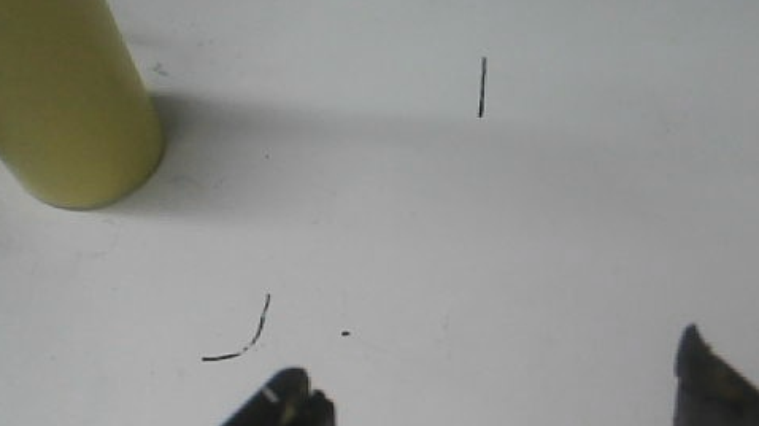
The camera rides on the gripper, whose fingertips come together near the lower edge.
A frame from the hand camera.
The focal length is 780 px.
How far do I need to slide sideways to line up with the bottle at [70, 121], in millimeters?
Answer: 159 mm to the left to line up with the bottle at [70, 121].
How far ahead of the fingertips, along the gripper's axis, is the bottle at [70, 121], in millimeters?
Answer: About 188 mm, forward only.
